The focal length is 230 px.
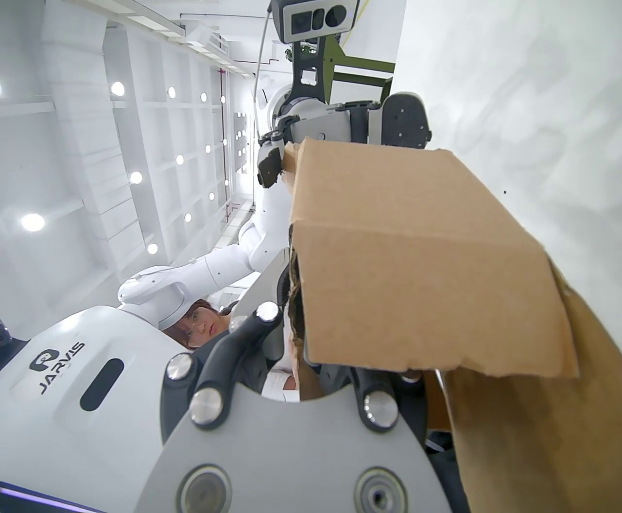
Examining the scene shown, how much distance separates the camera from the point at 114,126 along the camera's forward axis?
370.9 cm

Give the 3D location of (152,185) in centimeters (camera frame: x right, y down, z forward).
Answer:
(-297.9, -123.8, 444.3)

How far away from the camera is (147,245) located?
467.3cm

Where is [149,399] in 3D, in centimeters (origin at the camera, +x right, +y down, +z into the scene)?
(-20.8, 20.4, 29.6)

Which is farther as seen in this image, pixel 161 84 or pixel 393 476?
pixel 161 84

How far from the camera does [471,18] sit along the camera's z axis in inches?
9.80

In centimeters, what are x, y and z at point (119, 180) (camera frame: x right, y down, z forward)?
(-324.5, -119.4, 391.4)

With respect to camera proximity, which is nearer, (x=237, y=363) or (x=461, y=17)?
(x=237, y=363)

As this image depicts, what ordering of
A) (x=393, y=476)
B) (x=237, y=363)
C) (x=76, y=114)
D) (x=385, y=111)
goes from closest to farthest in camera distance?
(x=393, y=476) < (x=237, y=363) < (x=385, y=111) < (x=76, y=114)

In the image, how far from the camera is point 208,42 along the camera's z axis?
427.5 centimetres

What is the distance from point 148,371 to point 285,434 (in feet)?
1.219

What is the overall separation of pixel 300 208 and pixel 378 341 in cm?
4.2

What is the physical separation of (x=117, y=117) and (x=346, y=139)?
5469 mm

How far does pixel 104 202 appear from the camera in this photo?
366.9cm

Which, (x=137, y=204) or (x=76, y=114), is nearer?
(x=76, y=114)

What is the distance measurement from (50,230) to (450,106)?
4.757 metres

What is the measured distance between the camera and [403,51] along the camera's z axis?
443 millimetres

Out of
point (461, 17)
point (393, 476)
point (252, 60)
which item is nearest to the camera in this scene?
point (393, 476)

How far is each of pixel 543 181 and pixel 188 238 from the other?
6.503 m

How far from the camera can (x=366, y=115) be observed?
19.4 centimetres

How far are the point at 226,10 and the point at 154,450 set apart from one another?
5.932 meters

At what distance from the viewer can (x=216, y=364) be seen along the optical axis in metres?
0.065

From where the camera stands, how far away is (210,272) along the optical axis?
0.504m
